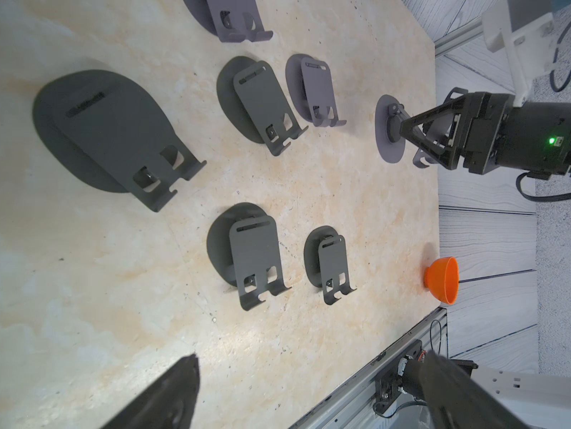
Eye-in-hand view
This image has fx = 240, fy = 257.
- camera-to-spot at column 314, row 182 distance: 13.4 inches
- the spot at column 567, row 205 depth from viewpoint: 19.5 inches
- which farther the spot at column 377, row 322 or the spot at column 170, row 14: The spot at column 377, row 322
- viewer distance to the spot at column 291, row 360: 11.9 inches
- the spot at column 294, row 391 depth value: 11.9 inches
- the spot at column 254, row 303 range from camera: 9.6 inches
